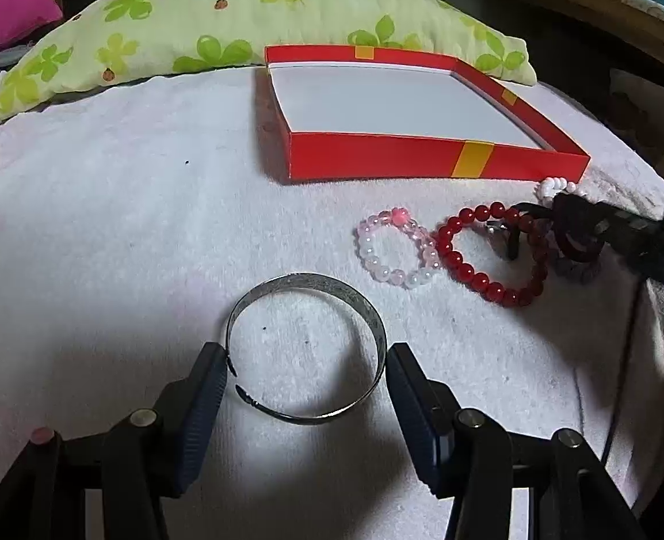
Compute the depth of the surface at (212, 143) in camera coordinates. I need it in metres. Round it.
The range from the camera to the surface at (212, 143) is 0.25 metres.
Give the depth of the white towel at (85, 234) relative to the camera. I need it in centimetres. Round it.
The white towel at (85, 234) lies at roughly 17 centimetres from the camera.
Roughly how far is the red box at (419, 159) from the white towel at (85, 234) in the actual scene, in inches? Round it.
The actual distance between the red box at (419, 159) and the white towel at (85, 234) is close to 8 inches.
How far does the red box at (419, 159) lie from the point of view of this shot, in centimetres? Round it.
Relative to the camera, the red box at (419, 159) sits at a depth of 21 centimetres.
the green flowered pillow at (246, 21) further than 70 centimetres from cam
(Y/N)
N
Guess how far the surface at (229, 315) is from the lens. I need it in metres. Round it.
The distance between the lens and the surface at (229, 315) is 0.15 metres.
